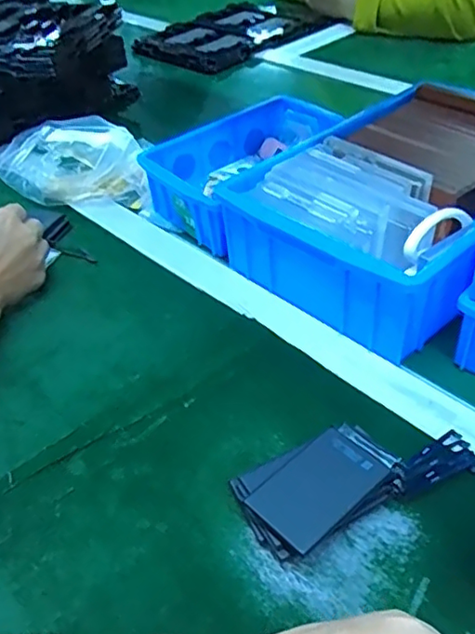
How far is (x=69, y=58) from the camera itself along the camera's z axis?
2.560 ft

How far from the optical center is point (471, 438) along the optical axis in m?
0.38

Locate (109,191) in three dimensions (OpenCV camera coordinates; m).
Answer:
(-0.144, -0.138, 0.668)

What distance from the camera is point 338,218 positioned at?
18.51 inches

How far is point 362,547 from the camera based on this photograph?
0.33 m

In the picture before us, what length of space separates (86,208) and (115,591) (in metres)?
0.47

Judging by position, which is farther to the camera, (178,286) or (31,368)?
(178,286)

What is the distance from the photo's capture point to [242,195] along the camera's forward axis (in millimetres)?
515

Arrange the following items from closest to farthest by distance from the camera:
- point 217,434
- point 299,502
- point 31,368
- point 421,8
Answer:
point 299,502, point 217,434, point 31,368, point 421,8

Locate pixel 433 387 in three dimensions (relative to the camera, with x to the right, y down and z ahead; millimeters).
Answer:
(143, 52, 426)

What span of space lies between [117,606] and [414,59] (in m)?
0.91

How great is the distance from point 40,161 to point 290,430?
1.578 ft

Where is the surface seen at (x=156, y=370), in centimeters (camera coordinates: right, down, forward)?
(-6.3, 4.2, 45.4)

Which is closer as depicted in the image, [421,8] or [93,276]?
[93,276]

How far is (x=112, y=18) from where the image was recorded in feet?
2.89

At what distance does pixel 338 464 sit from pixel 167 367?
168mm

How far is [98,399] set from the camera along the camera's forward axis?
1.418 ft

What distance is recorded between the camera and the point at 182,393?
1.412 feet

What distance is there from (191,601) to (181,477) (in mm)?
83

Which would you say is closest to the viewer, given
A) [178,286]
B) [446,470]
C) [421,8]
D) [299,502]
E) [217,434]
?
[299,502]

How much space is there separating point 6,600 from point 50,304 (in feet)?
0.91

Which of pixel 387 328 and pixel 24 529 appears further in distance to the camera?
pixel 387 328

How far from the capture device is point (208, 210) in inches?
21.32
